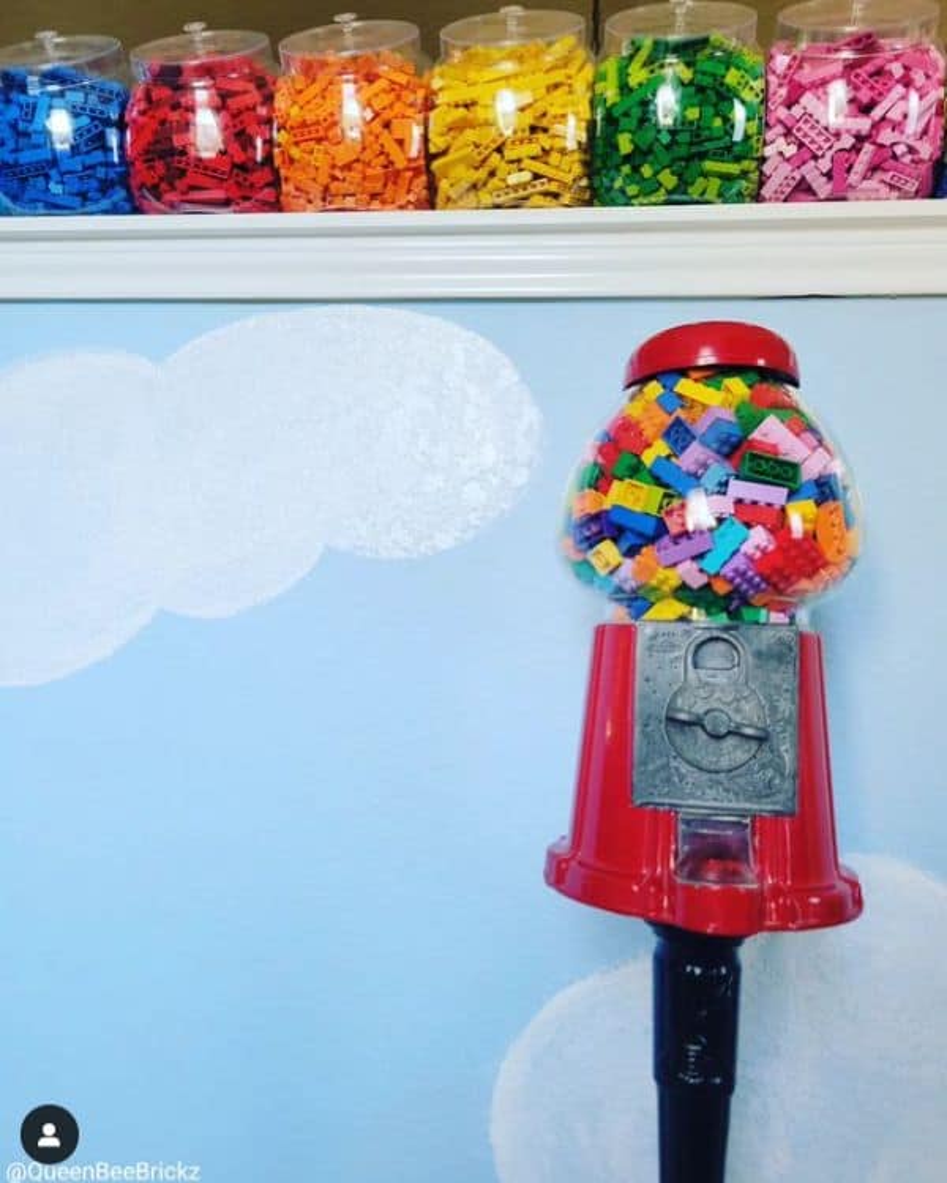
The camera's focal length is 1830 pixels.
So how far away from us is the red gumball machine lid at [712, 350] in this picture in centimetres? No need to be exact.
Roughly 120cm.
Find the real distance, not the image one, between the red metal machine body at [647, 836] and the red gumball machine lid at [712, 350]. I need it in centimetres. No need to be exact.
It's about 32cm.
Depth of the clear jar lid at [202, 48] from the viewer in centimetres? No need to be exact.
That's 144cm.
